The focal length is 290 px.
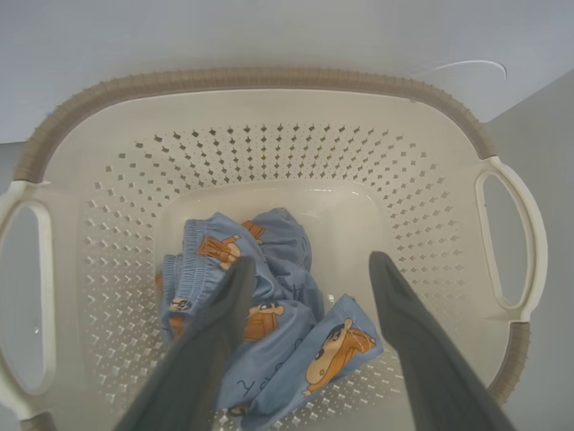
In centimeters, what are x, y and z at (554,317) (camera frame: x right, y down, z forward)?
(33.3, 12.7, 31.6)

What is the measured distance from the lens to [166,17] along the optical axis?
151 millimetres

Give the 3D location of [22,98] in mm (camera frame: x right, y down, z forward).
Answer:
(-179, -79, 213)

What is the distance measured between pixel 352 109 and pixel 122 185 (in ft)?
0.56

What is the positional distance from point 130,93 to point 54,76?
0.07 meters

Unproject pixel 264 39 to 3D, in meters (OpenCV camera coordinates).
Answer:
(-0.012, -0.099, 0.169)

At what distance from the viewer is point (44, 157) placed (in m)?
0.16

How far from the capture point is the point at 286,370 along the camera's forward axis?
0.20m

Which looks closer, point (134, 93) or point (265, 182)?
point (134, 93)

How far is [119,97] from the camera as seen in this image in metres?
0.17

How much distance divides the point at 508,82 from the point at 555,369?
13.44 inches

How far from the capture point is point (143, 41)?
16.8cm

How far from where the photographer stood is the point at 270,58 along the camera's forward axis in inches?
7.29

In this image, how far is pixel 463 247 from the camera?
0.22 metres

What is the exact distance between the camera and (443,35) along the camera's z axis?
0.17 metres

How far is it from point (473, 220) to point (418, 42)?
132mm

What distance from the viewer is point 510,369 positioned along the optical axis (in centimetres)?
16.5

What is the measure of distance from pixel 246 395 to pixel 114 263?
0.13m

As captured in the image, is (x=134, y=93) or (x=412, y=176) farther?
(x=412, y=176)

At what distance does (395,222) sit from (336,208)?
63 mm

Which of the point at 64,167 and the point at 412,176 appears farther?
the point at 412,176
